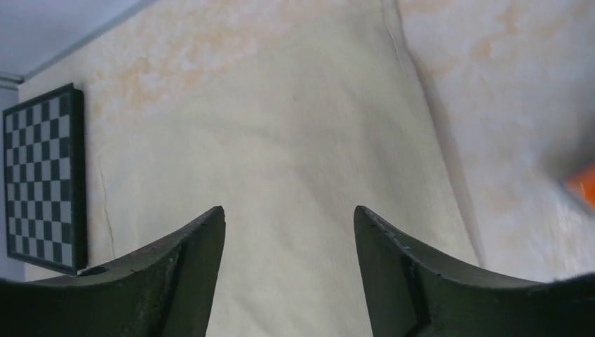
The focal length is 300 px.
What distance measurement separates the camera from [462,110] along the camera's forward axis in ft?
0.725

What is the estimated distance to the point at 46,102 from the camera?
1.767 ft

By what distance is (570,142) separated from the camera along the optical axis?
190mm

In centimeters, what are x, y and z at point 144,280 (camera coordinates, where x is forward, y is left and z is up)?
(6.8, 3.5, -2.5)

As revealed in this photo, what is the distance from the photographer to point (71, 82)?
493mm

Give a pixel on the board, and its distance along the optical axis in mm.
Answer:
[45, 176], 539 mm

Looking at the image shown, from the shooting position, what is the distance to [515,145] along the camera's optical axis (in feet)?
0.671

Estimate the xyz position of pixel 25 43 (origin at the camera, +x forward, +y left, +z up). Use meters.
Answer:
(0.547, 0.496, 0.232)

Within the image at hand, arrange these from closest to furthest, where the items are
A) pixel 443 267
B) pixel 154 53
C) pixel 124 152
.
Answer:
1. pixel 443 267
2. pixel 154 53
3. pixel 124 152

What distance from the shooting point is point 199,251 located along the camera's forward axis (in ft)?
0.348

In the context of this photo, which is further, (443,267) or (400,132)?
(400,132)

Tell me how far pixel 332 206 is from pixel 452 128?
0.117 metres

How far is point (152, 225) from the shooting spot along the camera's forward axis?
0.411m

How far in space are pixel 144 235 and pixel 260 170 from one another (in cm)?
22.4

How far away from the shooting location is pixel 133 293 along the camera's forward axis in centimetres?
6.3

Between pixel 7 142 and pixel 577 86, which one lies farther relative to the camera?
pixel 7 142

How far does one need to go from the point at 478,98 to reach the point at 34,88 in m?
0.794

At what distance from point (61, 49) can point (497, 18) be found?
26.95 inches
